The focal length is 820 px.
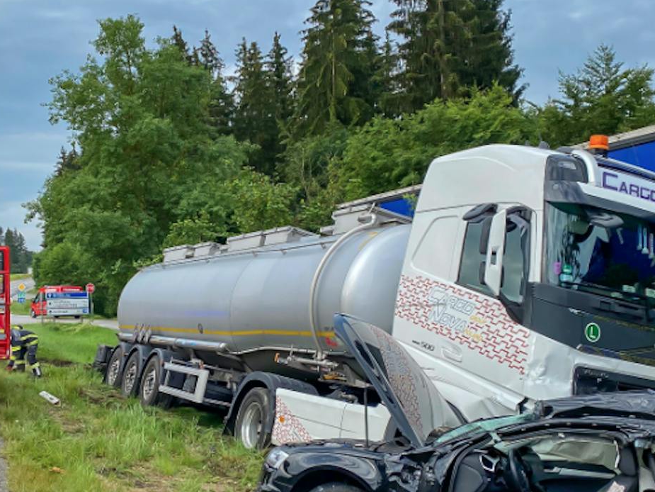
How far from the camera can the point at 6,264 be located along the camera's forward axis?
12848 millimetres

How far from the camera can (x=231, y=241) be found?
12515 mm

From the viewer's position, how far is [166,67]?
3625 centimetres

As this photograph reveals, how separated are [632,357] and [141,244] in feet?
94.9

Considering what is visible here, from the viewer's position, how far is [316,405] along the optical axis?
27.7 feet

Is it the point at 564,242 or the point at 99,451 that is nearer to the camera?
the point at 564,242

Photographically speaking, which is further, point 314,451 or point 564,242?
point 564,242

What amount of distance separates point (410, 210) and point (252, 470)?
4.62 metres

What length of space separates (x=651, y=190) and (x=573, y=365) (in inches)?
63.6

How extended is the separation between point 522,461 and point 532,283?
168cm

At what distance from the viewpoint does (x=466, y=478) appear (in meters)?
4.93

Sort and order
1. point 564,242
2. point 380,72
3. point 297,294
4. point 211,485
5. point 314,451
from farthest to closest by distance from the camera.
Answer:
point 380,72
point 297,294
point 211,485
point 564,242
point 314,451

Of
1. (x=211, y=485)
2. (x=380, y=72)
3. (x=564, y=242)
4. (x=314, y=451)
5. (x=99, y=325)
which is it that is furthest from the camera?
(x=380, y=72)

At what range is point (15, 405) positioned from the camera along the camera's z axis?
1141cm

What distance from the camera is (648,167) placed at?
27.4ft

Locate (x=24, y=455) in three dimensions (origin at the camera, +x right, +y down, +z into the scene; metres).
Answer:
(-3.11, 2.15, 8.09)

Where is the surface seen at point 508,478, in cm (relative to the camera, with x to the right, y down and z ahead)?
(112, 144, 513)

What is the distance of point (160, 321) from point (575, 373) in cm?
866

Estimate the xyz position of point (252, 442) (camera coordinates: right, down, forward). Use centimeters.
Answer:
(-91, 237, 976)

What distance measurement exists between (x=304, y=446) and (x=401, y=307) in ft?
8.09

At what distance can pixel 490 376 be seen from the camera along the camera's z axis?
6.68 metres

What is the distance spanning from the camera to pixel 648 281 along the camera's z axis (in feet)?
22.1

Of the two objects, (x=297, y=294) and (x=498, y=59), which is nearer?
(x=297, y=294)
